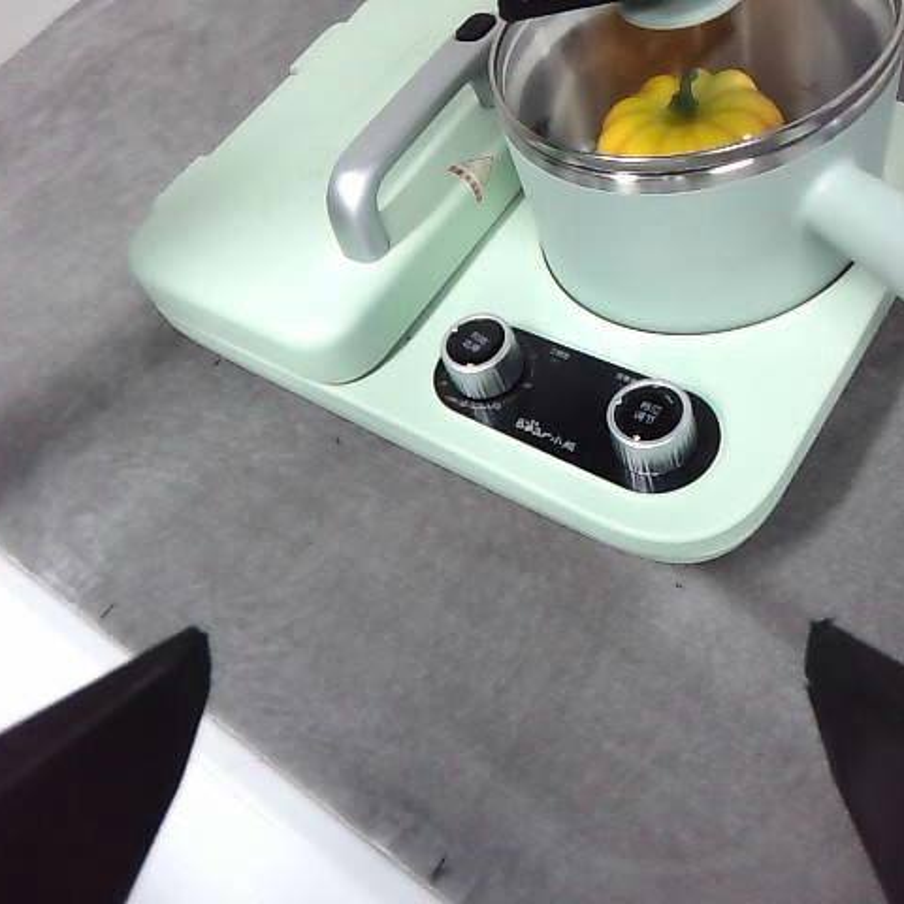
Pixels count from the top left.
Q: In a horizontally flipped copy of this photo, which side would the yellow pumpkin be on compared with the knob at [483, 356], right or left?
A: left
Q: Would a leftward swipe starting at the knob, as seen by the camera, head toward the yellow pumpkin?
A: no
